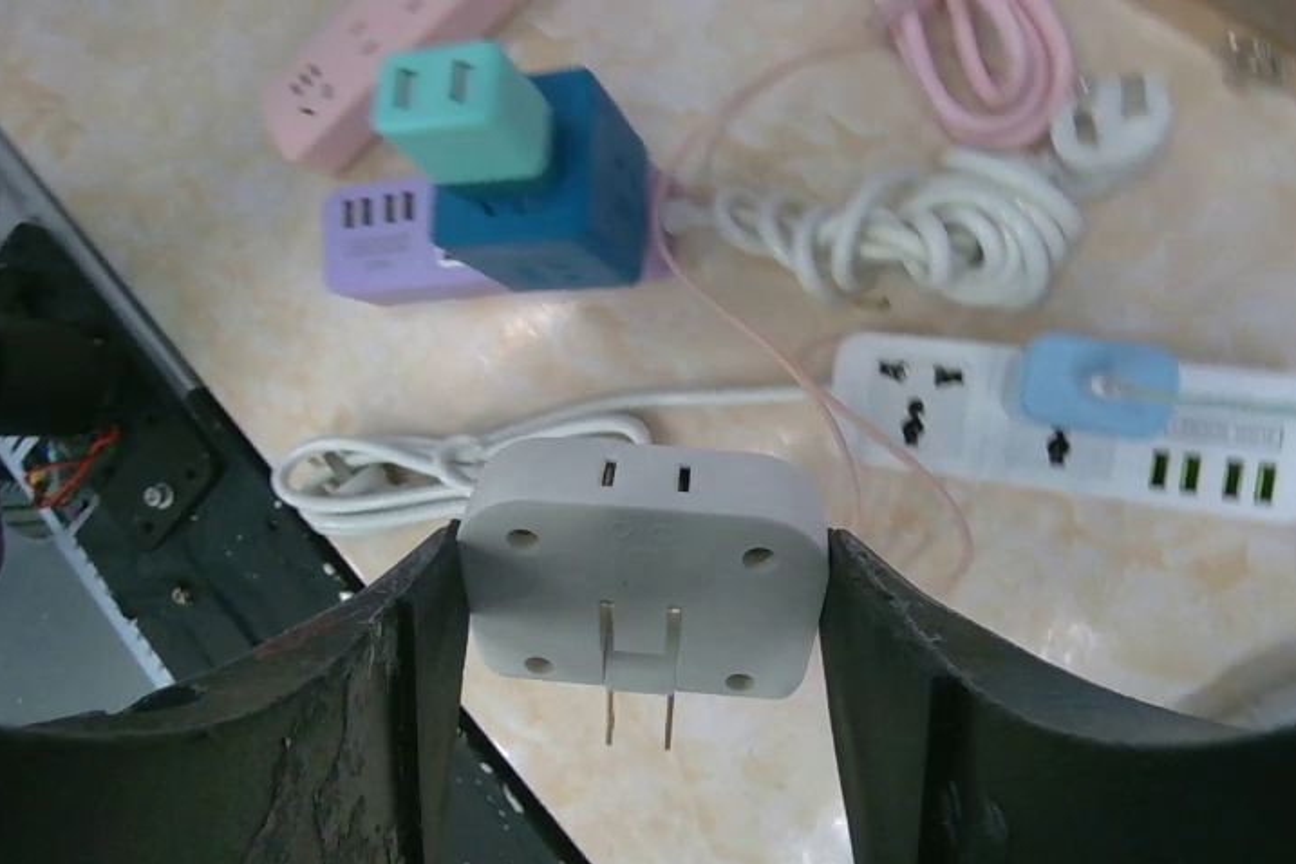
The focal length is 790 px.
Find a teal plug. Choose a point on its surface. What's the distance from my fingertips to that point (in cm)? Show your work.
Where the fingertips would meet: at (651, 547), depth ≈ 14.9 cm
Teal plug: at (461, 112), depth ≈ 21.4 cm
Ahead = object depth - fingertip depth = 21.4 - 14.9 = 6.5 cm
Right of the fingertips ≈ -5.4 cm
Down from the fingertips ≈ -11.0 cm
Total distance = √(ahead² + right² + down²) = √(6.5² + (-5.4)² + (-11.0)²) = 13.9 cm
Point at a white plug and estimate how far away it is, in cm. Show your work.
Position in the image: (642, 550)
Opposite edges: (461, 551), (824, 586)
Apparent span = √((824 - 461)² + (586 - 551)²) = 365 px
True span ≈ 6.2 cm
Depth = focal length · true span / apparent span = 790 · 6.2 / 365 = 13.4 cm
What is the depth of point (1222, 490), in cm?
25.7
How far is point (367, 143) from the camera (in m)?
0.378
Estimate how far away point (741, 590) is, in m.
0.135
